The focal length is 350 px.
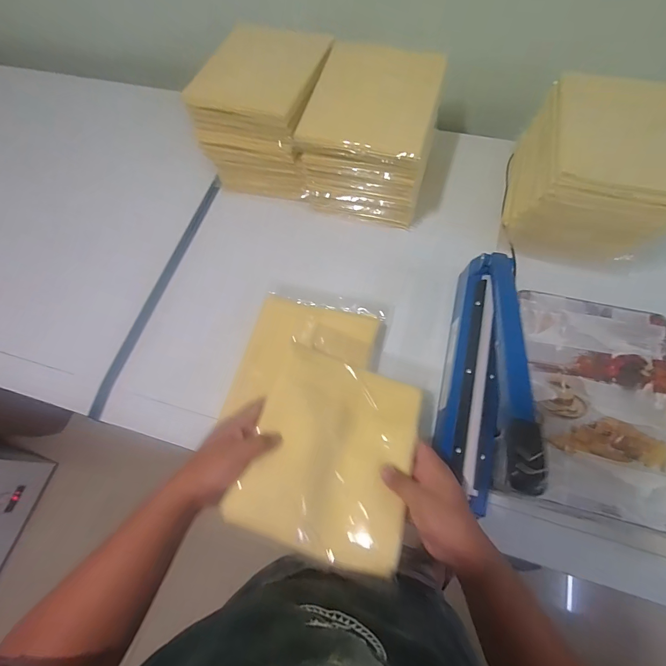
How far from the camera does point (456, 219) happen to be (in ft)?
2.362

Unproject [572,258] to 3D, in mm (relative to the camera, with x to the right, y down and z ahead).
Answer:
(420, -130, 620)

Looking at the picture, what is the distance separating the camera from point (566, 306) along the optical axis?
1.748 ft

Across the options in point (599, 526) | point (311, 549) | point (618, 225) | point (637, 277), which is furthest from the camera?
point (637, 277)

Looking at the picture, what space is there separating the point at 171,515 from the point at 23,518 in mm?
1485

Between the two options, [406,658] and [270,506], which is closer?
[406,658]

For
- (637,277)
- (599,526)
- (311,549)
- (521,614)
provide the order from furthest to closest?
(637,277)
(599,526)
(311,549)
(521,614)

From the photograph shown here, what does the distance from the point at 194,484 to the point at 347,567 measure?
18.7 cm

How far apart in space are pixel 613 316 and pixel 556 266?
14.5 centimetres

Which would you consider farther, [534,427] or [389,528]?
[389,528]

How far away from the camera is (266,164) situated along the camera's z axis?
67.1 cm

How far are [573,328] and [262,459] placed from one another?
47.9 centimetres

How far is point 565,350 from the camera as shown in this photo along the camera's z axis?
516 millimetres

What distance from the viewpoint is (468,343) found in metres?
0.534

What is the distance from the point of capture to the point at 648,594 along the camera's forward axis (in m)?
0.490

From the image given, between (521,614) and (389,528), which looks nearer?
(521,614)

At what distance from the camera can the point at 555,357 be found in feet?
1.676

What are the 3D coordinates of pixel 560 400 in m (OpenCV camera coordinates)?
(0.310, 0.092, 0.482)

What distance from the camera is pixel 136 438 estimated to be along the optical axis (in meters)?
1.713

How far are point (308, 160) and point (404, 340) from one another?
1.195ft

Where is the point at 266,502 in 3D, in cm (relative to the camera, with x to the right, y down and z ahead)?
(-7.3, 18.8, 39.1)

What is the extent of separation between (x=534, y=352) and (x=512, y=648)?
34.4cm

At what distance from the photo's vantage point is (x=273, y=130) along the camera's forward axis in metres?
0.610
